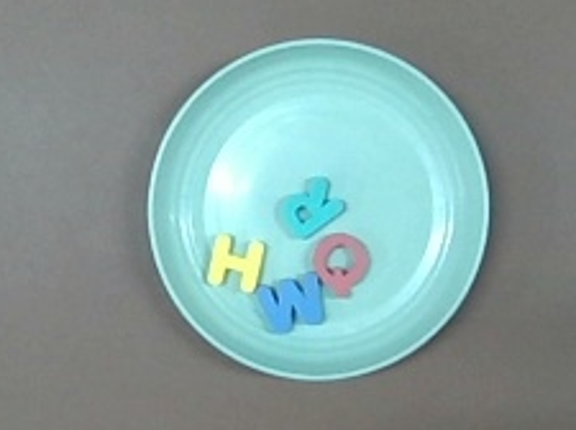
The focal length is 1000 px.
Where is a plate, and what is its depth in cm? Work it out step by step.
Position in the image: (313, 147)
Endpoints: (318, 39), (318, 380)
Apparent size = 380 - 39 = 341 px
True size ≈ 20.0 cm
Depth = focal length × true size / apparent size = 1000 × 20.0 / 341 = 58.7 cm
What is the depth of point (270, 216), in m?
0.602
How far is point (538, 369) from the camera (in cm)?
60.8
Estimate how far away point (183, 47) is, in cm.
60.3
